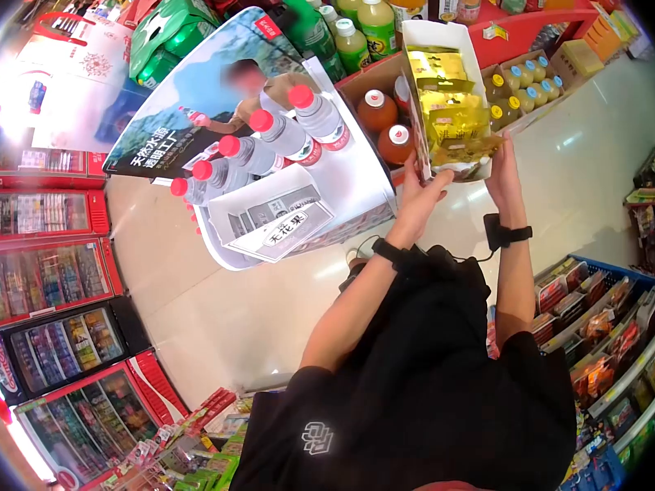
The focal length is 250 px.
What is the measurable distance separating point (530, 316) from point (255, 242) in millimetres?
512

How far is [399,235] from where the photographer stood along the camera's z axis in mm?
350

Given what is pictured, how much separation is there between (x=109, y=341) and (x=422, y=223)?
2984mm

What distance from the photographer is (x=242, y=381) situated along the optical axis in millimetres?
1825

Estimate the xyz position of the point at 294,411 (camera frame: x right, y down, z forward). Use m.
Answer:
(-0.040, 0.205, 0.259)

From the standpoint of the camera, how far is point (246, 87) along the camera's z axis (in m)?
0.278

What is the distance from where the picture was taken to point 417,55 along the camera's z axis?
0.338 metres

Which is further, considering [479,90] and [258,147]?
[258,147]

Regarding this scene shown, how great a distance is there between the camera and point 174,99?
230mm

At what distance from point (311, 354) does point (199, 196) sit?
368 millimetres

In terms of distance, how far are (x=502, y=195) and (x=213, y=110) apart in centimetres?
46.9

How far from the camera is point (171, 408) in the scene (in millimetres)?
1819

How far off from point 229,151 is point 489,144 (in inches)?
15.22

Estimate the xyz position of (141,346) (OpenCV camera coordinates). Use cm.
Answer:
(-206.7, 114.3, 206.4)

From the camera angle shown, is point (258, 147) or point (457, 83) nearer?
point (457, 83)

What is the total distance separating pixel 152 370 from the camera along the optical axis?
78.22 inches

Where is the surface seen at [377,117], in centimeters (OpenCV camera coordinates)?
(10.4, -26.1, 46.0)

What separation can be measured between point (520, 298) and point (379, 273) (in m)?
0.257

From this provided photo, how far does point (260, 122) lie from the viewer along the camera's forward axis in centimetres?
31.2

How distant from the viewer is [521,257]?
0.332 meters
